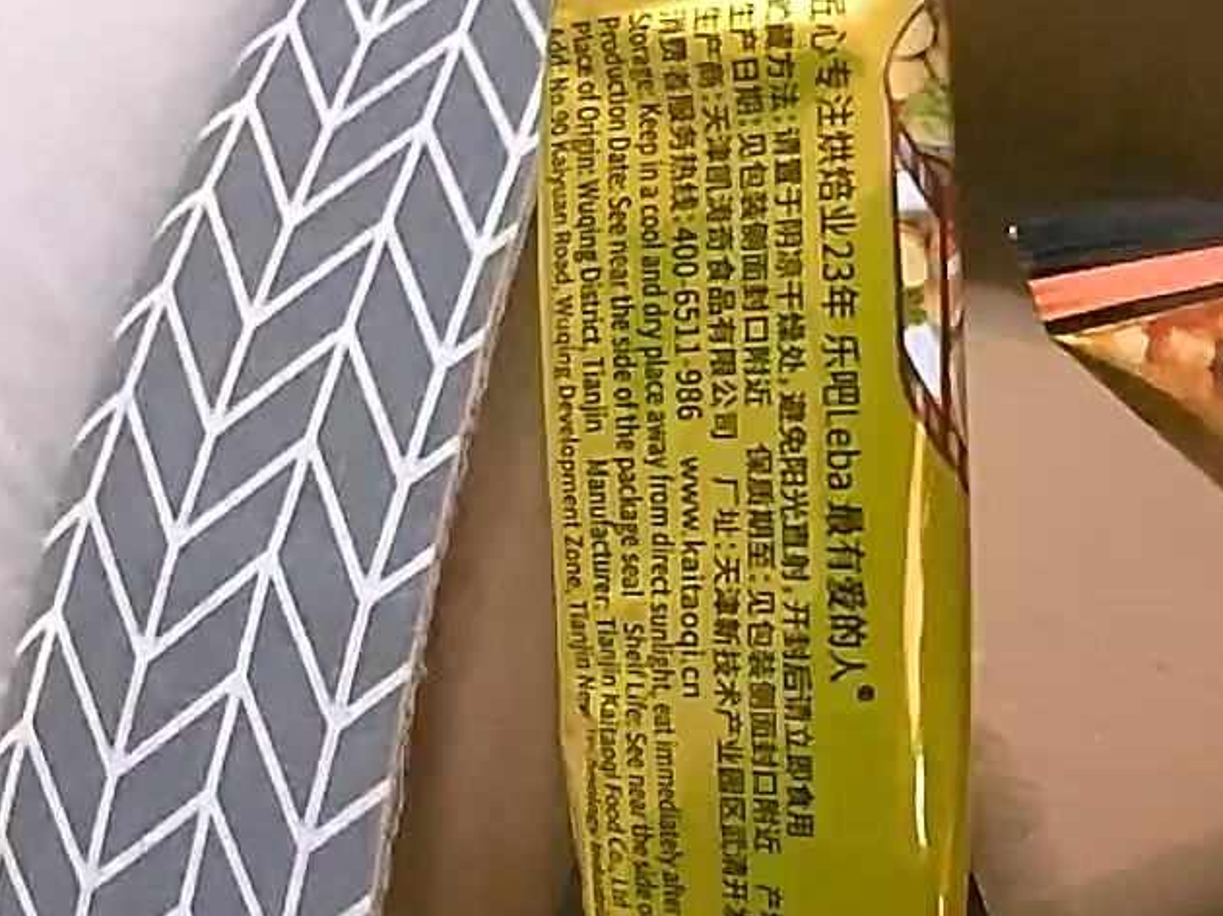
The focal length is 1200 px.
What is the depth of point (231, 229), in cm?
27.3
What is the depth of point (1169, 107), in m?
0.23
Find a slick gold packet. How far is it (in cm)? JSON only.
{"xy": [771, 491], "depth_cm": 7.3}
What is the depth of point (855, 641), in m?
0.07
